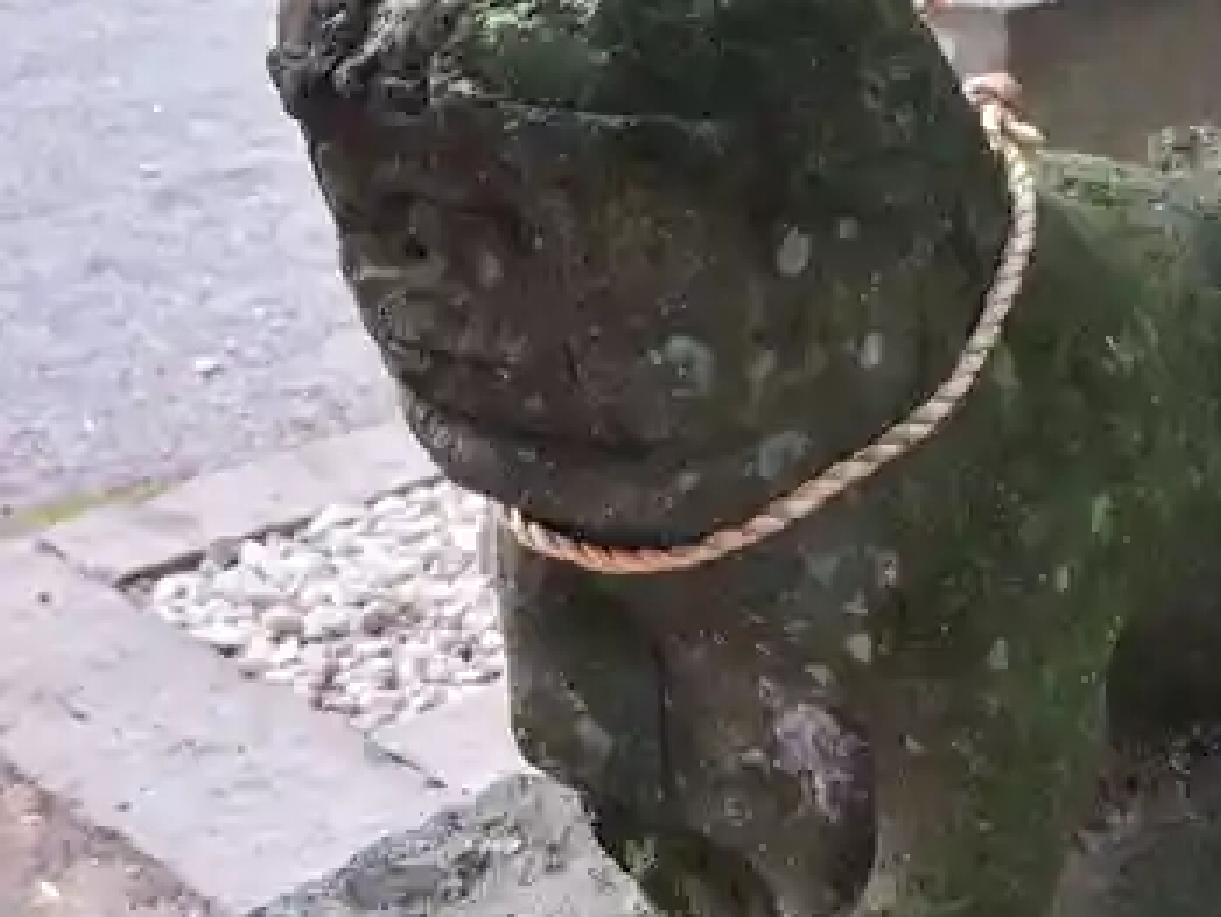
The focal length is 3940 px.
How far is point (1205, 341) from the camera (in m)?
1.822
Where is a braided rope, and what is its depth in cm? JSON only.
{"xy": [928, 411], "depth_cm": 165.7}
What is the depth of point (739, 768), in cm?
176.8
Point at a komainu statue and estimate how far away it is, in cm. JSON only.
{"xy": [977, 617], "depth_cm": 169.2}
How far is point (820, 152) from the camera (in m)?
1.583
